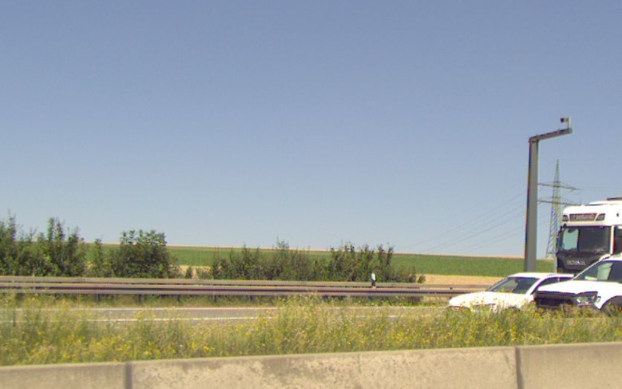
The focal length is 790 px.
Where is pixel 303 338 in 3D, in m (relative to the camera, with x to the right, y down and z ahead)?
(-0.07, 1.30, 7.33)

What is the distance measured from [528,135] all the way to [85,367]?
34.5 m

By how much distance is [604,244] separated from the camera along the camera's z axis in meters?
25.2

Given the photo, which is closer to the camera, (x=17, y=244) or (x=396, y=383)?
(x=396, y=383)

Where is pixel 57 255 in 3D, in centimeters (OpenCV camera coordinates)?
(-887, 206, 2775)

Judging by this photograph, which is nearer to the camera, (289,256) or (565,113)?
(289,256)

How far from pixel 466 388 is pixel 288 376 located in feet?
5.58

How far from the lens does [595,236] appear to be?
1074 inches

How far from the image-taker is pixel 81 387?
5.03 metres

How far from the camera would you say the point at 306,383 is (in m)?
5.82

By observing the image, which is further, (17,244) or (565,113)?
(565,113)

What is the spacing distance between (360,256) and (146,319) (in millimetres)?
26246

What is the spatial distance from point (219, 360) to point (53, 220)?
24.1 m

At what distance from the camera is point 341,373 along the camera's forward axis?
5988 millimetres

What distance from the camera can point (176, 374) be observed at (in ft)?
17.7

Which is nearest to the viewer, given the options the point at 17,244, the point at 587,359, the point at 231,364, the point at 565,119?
the point at 231,364

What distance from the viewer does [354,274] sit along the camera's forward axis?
32987mm

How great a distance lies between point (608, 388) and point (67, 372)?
5.04 m

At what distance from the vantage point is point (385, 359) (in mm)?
6215

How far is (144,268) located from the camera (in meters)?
28.5

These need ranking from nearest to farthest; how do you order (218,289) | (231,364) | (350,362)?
(231,364), (350,362), (218,289)

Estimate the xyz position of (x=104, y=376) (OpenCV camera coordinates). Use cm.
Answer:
(-136, 115, 512)

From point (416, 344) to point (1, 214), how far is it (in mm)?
23072
